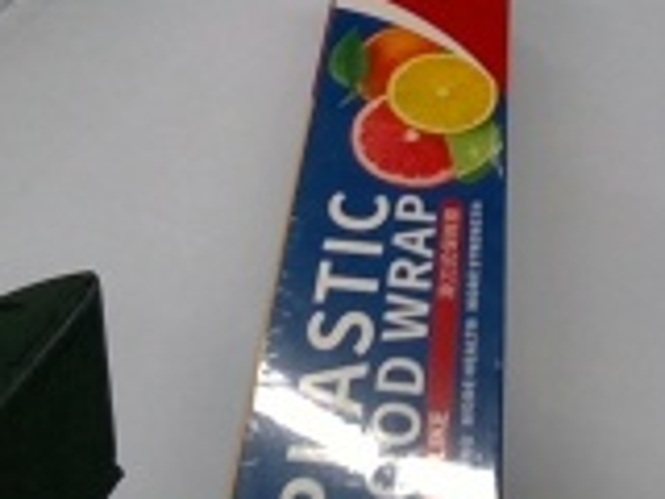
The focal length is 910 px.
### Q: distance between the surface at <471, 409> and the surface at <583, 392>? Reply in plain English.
7.8 cm

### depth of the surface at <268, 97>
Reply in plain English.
The surface at <268, 97> sits about 31.7 cm away.

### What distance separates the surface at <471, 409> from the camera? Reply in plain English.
I'd say 18.0 cm.

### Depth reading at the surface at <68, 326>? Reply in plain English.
I'd say 8.5 cm.

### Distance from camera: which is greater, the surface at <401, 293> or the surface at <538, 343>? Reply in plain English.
I think the surface at <538, 343>.

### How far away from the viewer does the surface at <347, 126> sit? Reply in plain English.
Looks like 23.1 cm.

